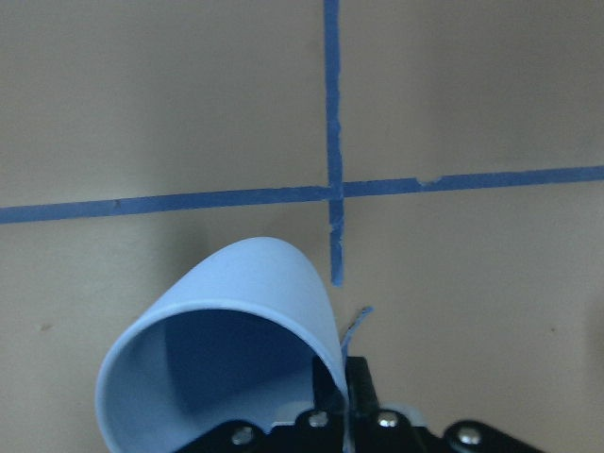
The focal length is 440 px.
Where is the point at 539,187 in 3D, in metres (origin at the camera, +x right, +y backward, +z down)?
(0.157, -0.293, -0.027)

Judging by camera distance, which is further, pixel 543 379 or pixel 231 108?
pixel 543 379

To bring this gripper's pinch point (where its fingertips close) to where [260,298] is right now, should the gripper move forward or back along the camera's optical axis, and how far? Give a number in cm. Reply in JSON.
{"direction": "back", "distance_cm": 2.1}

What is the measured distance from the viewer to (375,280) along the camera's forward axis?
29.0 cm

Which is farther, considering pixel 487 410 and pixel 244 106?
pixel 487 410

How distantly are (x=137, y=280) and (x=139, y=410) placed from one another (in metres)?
0.137

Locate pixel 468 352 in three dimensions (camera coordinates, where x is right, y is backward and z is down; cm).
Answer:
(11.3, -30.2, 8.6)

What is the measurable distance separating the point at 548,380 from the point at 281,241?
0.216 metres

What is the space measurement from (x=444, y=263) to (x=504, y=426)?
0.128 metres

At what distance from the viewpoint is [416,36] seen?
0.275 m

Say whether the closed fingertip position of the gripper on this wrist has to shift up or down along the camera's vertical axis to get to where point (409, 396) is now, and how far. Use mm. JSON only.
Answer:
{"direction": "down", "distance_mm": 59}

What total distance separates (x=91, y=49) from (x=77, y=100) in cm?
3.1

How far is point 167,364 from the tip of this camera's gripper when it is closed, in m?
0.070

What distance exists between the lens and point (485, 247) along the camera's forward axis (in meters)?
0.294

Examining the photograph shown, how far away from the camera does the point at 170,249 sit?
0.277 metres

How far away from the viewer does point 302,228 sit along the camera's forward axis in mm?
283

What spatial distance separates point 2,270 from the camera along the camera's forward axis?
0.887 feet

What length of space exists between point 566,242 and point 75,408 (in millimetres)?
345

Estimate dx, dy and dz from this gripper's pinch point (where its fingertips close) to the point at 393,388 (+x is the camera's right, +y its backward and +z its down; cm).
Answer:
(4.8, -14.0, 5.2)

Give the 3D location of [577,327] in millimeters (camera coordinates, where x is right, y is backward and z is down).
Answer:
(191, -306, 70)

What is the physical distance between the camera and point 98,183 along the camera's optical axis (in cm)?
26.9

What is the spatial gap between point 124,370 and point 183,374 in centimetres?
3.8

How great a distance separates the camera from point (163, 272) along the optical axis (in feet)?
0.914

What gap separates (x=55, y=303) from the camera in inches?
10.84

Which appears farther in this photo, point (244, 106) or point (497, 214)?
point (497, 214)
